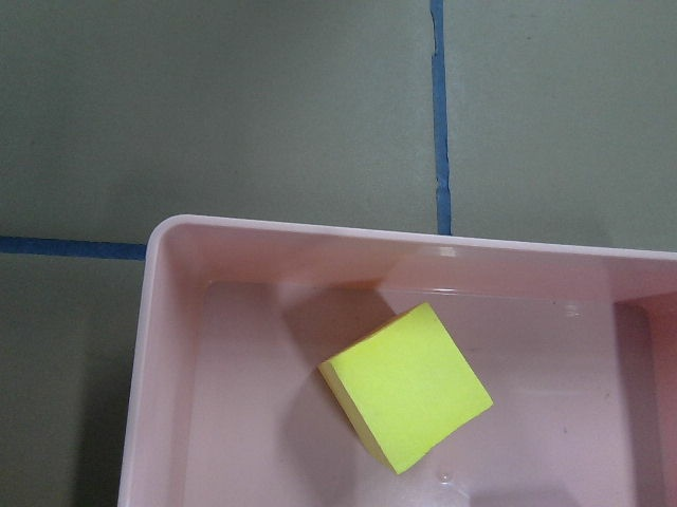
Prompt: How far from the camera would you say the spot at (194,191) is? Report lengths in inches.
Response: 12.4

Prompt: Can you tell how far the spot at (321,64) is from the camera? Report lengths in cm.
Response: 34.9

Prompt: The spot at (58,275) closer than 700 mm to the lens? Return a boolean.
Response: True

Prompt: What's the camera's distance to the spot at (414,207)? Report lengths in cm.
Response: 33.7

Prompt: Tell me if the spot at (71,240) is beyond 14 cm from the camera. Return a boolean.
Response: True

